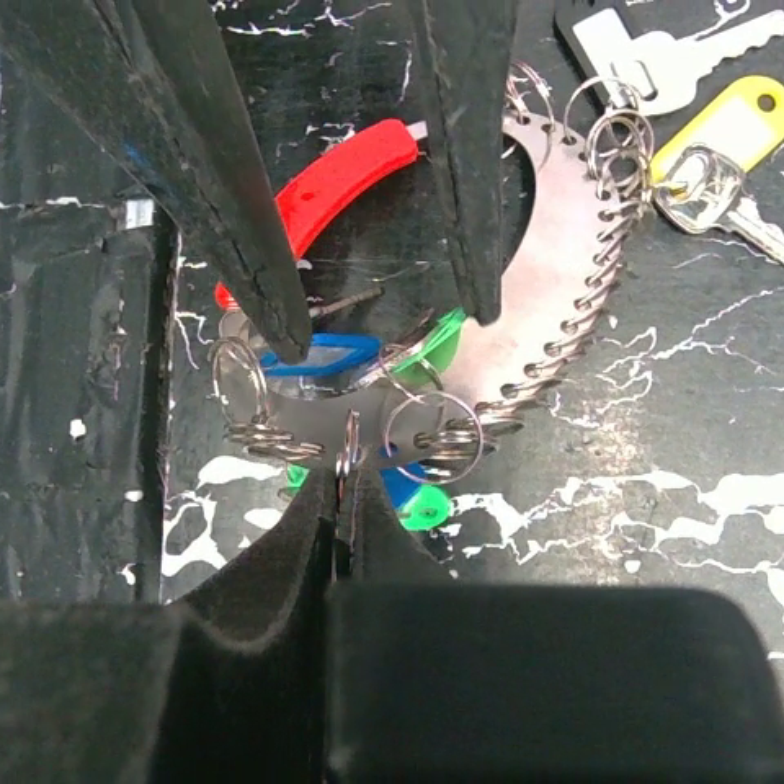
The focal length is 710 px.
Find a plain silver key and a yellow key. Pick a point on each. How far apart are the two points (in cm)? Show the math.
Plain silver key: pixel (703, 200), depth ≈ 20.6 cm
Yellow key: pixel (742, 126), depth ≈ 20.6 cm
Offset across the image ≈ 2.4 cm
Depth offset = 20.6 − 20.6 = 0.0 cm
Straight-line distance = √(offset across the image² + depth offset²) = √(2.4² + 0.0²) = 2.4 cm
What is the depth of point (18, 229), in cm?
24.1
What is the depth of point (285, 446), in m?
0.17
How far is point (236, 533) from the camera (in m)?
0.22
